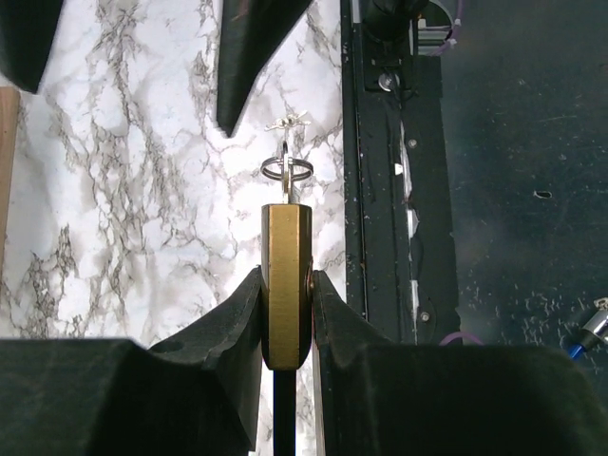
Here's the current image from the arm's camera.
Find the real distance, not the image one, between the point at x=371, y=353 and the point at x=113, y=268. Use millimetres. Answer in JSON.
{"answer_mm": 525}
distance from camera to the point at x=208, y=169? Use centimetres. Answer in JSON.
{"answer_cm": 51.6}
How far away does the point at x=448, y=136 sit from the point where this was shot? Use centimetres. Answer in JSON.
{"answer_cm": 53.3}
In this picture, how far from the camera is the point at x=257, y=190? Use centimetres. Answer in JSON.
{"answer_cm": 51.4}
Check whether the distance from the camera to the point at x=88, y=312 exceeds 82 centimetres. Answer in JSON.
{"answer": false}
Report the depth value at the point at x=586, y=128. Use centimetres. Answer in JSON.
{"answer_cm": 54.0}
